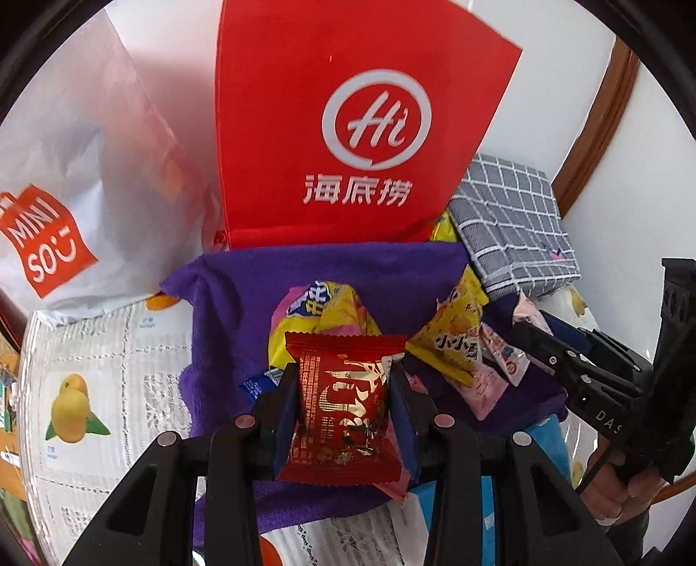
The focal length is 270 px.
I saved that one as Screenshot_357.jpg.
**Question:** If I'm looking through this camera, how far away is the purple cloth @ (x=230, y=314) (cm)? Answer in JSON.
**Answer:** {"result_cm": 20.7}

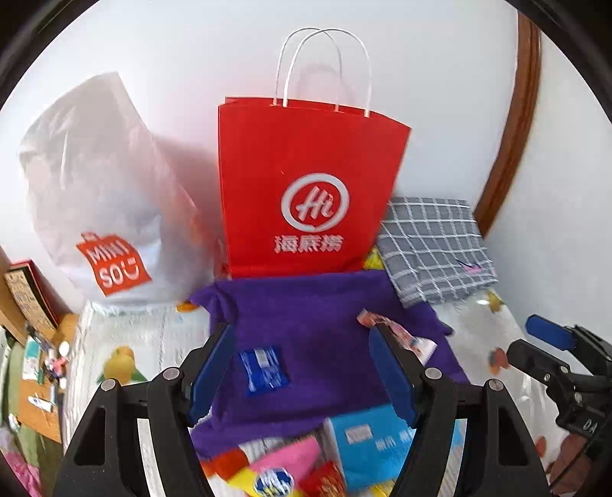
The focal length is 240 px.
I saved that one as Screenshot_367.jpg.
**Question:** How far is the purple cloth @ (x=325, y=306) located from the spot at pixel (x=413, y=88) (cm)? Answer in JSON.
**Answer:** {"result_cm": 42.7}

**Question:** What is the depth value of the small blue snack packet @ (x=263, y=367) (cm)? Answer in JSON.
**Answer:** {"result_cm": 26.1}

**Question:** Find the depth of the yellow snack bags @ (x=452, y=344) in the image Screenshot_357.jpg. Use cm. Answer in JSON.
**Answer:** {"result_cm": 19.9}

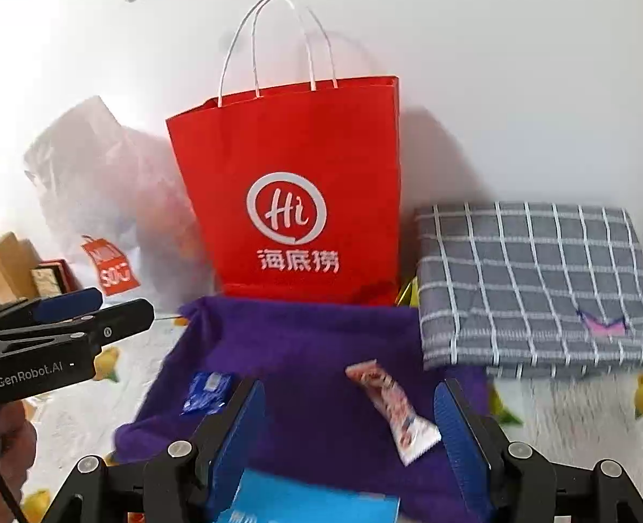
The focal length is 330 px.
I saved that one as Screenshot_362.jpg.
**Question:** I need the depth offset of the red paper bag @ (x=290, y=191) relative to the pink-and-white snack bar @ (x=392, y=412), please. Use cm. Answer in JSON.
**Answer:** {"result_cm": 4.7}

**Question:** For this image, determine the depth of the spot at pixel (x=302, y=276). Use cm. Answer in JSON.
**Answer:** {"result_cm": 38.6}

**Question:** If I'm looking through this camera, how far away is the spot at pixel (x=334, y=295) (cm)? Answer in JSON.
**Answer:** {"result_cm": 39.1}

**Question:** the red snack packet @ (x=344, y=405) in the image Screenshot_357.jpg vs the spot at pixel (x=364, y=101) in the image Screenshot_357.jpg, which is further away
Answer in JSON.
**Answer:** {"result": "spot at pixel (x=364, y=101) in the image Screenshot_357.jpg"}

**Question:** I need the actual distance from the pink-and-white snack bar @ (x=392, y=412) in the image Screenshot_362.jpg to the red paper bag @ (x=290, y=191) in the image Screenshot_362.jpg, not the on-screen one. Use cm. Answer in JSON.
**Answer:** {"result_cm": 23.0}

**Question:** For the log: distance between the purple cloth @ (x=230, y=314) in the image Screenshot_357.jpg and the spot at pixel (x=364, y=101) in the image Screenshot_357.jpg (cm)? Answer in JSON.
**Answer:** {"result_cm": 19.1}

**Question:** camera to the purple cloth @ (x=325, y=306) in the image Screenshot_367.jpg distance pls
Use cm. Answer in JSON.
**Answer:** {"result_cm": 35.9}

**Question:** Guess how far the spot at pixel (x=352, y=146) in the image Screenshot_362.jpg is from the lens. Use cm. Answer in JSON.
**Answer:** {"result_cm": 28.5}

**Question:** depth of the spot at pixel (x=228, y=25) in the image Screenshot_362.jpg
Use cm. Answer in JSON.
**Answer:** {"result_cm": 34.3}

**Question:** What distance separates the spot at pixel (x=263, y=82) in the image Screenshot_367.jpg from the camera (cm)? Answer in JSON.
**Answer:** {"result_cm": 26.4}

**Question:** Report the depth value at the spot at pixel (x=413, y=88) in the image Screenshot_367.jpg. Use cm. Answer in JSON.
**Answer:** {"result_cm": 30.5}

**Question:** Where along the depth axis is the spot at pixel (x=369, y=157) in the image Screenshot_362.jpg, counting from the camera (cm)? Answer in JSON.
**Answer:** {"result_cm": 28.8}

